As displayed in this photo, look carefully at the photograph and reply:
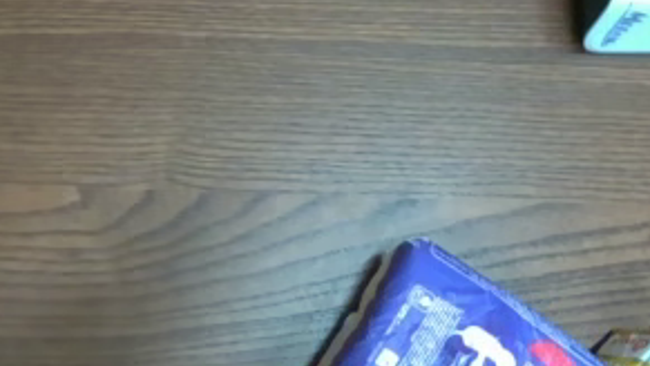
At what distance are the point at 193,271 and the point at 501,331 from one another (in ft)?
0.54

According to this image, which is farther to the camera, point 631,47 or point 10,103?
point 631,47

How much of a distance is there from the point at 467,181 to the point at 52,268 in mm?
238

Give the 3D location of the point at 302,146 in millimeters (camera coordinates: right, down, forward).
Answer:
(-13, -20, 418)

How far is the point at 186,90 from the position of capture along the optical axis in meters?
0.42

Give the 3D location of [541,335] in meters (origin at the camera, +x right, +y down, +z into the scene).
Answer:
(0.104, 0.074, 0.351)

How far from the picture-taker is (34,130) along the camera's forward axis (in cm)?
40.1

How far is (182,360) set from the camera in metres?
0.38

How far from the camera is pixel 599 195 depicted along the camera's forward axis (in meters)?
0.43

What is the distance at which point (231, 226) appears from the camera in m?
0.40

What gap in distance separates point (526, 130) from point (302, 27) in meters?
0.14

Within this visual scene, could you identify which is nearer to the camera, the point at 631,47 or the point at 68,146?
the point at 68,146

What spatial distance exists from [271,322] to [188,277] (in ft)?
0.17

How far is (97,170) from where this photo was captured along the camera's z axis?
0.40m

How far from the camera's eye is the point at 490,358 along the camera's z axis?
344 millimetres

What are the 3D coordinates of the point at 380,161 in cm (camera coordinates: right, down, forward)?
(3.1, -1.1, 42.1)

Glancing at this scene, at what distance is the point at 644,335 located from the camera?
0.39 metres

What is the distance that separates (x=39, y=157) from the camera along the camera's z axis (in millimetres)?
398

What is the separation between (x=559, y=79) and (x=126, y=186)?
26.0 centimetres

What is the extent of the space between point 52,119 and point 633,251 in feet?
1.12

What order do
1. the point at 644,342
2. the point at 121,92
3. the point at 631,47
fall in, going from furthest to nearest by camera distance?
the point at 631,47
the point at 121,92
the point at 644,342

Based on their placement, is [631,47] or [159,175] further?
[631,47]

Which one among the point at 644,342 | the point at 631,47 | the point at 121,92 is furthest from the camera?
the point at 631,47
